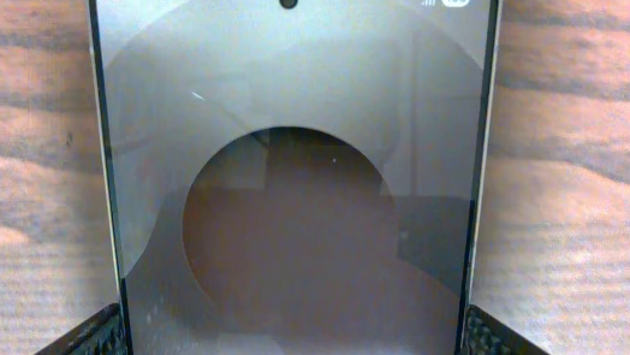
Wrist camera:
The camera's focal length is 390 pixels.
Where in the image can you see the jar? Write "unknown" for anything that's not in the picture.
unknown

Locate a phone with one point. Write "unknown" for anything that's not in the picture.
(290, 153)

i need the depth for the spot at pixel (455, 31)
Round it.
about 8 cm

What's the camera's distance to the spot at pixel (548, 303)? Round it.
about 10 cm

